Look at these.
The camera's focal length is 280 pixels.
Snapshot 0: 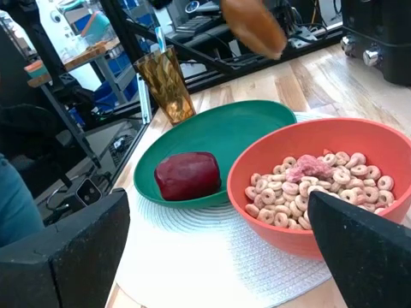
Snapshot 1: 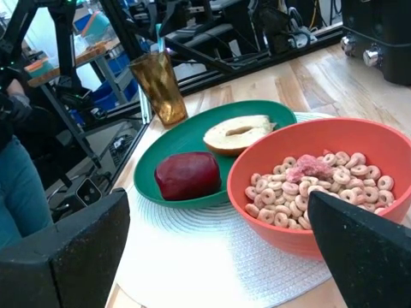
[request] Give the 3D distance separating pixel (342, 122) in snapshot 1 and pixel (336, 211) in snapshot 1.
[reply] 22.5 centimeters
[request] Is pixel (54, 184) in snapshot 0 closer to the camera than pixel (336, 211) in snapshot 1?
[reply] no
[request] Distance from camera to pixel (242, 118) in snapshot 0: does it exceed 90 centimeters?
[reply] no
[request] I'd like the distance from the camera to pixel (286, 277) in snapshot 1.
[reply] 24.5 centimeters
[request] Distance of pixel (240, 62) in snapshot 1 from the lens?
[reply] 80.3 centimeters
